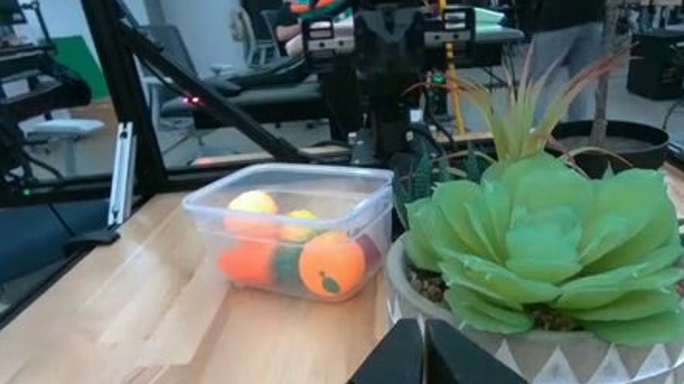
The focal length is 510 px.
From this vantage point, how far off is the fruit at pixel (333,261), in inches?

16.1 inches.

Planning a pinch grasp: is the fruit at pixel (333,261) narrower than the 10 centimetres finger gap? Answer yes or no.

Yes.

